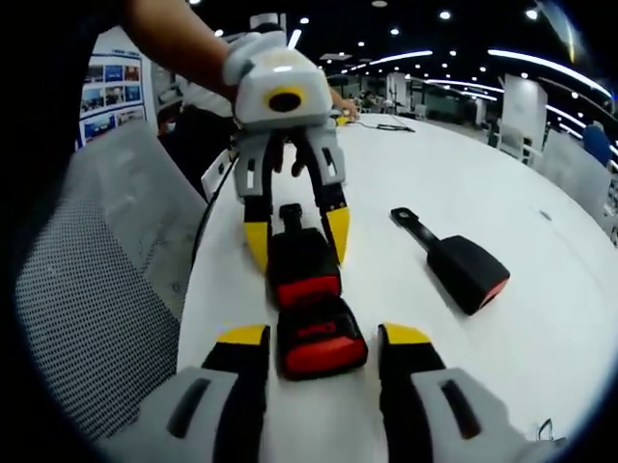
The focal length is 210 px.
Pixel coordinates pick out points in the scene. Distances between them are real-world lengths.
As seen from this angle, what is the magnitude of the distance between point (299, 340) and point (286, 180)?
29.4cm

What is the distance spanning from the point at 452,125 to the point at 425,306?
6039mm

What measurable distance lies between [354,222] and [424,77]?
634.6 cm

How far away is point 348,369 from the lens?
10.6 cm

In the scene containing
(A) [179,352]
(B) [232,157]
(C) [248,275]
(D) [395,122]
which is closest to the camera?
(A) [179,352]

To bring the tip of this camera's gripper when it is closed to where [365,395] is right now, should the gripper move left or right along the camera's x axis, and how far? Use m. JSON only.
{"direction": "right", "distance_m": 0.027}

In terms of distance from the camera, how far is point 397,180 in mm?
323

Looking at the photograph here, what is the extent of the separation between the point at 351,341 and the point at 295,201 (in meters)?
0.22

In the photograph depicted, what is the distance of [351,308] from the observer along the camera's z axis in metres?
0.14

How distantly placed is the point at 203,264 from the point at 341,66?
21.941 feet

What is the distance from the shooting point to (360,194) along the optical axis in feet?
0.94

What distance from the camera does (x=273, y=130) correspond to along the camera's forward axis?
16.4cm

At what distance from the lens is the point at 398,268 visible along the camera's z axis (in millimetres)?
172

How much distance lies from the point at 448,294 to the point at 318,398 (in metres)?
0.13

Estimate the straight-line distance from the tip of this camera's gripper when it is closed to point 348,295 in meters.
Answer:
0.04

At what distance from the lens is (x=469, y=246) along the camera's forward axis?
0.475 ft

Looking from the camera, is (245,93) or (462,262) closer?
(245,93)

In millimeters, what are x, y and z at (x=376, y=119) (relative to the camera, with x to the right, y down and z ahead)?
(366, -695, 1024)

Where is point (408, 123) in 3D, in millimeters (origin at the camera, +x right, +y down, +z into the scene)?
(522, -619, 910)

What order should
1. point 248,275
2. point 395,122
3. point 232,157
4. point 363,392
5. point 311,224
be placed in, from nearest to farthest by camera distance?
point 363,392 < point 248,275 < point 311,224 < point 232,157 < point 395,122

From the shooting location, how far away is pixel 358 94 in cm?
472.2

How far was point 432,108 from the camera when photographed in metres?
4.05

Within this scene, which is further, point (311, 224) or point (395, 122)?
point (395, 122)

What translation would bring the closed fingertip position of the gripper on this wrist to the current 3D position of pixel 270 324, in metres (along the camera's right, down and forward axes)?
(-0.037, 0.004, 0.013)

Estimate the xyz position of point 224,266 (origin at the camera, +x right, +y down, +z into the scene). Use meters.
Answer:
(-0.091, 0.031, 0.190)

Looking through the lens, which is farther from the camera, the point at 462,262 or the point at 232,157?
the point at 232,157

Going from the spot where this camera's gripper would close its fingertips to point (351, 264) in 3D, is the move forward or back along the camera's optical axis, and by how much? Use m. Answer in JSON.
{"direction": "forward", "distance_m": 0.055}
